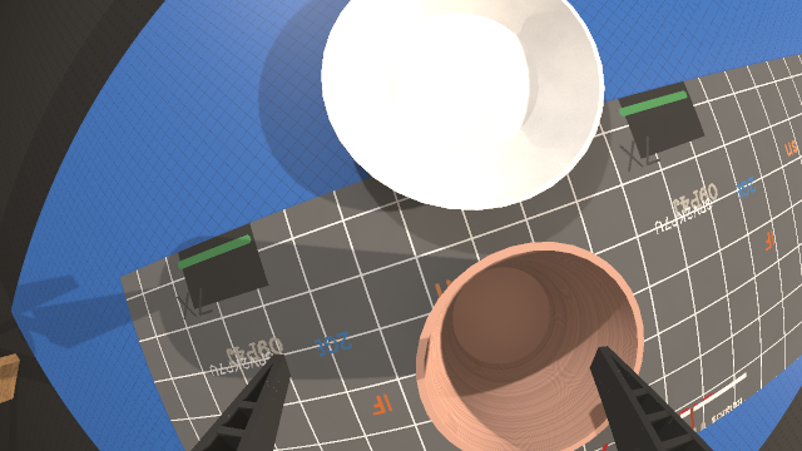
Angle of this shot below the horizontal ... 85 degrees
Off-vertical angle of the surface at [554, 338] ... 10 degrees
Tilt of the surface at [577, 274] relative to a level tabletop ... 80 degrees
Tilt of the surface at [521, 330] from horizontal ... 0 degrees
